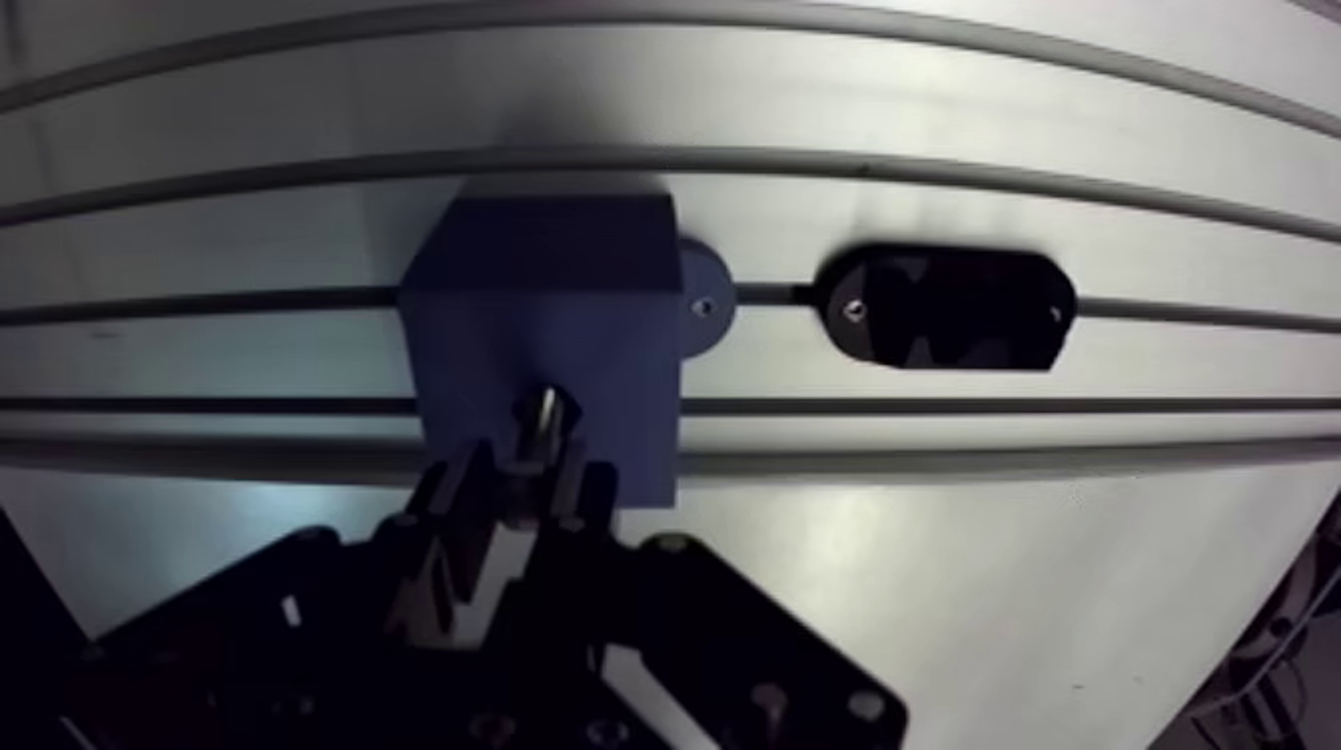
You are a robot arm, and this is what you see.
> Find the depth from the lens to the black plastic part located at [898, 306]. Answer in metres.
Depth: 0.254 m.
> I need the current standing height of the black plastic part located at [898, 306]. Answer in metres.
I'd say 0.034 m.
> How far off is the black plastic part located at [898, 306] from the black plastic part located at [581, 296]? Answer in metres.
Roughly 0.119 m in a straight line.
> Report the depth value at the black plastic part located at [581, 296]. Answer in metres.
0.193 m, roughly.
